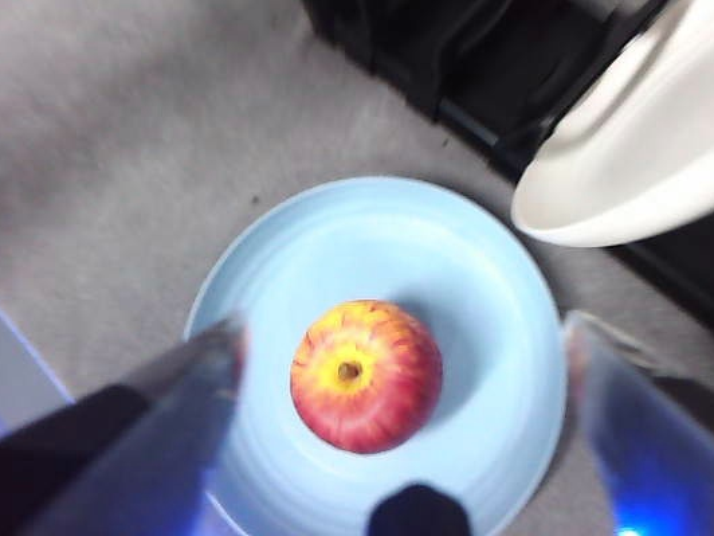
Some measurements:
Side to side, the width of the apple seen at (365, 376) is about 6.6 centimeters.
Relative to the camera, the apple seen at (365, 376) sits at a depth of 26.4 centimeters.
